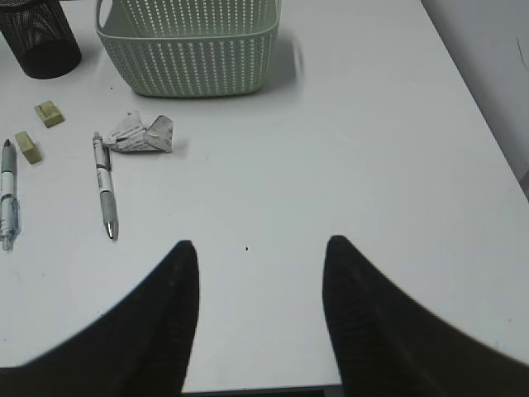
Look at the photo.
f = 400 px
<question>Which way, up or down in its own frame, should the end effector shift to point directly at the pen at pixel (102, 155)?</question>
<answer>down</answer>
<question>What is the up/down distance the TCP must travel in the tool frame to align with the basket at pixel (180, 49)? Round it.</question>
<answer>2 cm up</answer>
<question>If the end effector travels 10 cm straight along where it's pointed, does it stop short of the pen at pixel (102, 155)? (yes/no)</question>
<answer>yes</answer>
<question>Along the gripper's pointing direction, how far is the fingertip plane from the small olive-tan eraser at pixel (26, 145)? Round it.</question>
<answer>32 cm</answer>
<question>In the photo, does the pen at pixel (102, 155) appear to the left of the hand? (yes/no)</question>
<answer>yes</answer>
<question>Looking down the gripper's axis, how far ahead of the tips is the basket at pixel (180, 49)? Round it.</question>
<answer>36 cm</answer>
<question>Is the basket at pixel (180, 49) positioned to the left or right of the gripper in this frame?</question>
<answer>left</answer>
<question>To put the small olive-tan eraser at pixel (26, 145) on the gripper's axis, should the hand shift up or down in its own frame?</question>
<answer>down</answer>
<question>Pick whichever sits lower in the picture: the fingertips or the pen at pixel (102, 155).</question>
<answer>the fingertips</answer>
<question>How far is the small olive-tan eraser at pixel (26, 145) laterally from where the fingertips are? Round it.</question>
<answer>24 cm left</answer>
